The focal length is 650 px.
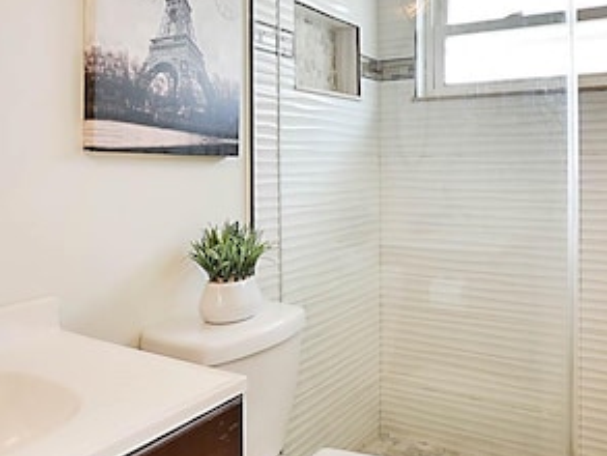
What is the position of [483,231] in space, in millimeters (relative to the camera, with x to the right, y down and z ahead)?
(594, 2, 2207)

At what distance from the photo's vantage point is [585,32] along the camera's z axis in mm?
2413

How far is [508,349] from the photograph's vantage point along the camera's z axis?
218 cm

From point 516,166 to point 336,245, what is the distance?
0.66 m

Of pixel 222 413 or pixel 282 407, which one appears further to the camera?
pixel 282 407

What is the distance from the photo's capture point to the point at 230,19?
1.81 metres

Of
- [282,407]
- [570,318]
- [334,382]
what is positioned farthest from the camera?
[334,382]

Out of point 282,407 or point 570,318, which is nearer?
point 282,407

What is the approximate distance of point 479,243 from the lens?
2.22 metres

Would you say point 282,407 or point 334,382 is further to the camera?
point 334,382

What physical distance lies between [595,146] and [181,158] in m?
1.57

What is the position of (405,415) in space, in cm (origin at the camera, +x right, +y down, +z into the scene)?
(36, 66, 242)

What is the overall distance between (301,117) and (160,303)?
2.84 ft

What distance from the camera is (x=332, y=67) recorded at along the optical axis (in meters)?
2.29

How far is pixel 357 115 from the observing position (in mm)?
2339

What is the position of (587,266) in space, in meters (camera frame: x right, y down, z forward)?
(1.04, 0.13, 2.48)

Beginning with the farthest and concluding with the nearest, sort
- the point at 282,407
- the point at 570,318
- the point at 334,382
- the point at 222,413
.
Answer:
1. the point at 334,382
2. the point at 570,318
3. the point at 282,407
4. the point at 222,413

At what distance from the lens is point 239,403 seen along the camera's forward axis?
1.08 metres

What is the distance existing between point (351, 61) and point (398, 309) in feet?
3.02

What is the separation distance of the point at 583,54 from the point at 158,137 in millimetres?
1691

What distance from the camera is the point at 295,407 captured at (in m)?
2.15

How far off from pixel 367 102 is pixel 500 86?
46 centimetres

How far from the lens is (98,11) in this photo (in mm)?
1370
